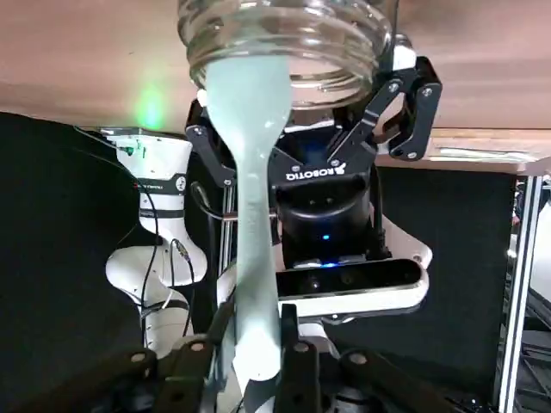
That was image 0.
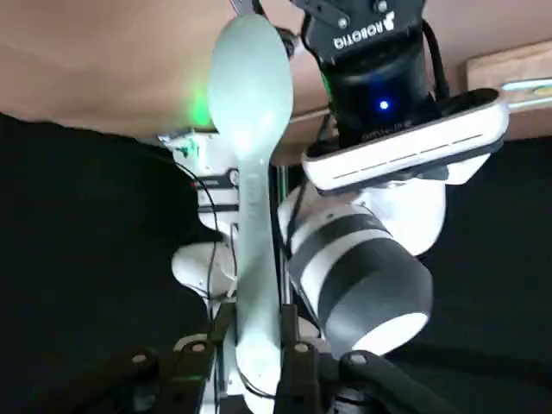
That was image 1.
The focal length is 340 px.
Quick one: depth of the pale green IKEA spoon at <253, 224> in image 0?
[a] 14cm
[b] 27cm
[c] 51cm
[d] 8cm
[a] 14cm

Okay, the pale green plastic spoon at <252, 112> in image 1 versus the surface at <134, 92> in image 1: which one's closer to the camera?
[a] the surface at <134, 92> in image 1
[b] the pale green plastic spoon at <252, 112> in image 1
[b] the pale green plastic spoon at <252, 112> in image 1

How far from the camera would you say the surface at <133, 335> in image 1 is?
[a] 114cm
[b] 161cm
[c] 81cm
[c] 81cm

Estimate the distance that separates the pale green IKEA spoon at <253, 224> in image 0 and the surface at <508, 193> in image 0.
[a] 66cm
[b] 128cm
[b] 128cm

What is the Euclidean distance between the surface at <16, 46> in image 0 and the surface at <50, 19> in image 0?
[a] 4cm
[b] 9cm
[b] 9cm

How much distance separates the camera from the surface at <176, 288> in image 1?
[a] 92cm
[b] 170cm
[a] 92cm

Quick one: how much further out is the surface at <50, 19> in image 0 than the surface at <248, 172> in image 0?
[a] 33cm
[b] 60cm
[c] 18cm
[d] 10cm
[d] 10cm

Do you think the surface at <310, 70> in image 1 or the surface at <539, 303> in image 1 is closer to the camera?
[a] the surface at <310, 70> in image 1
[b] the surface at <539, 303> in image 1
[a] the surface at <310, 70> in image 1

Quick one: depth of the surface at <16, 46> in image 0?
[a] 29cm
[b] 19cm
[a] 29cm

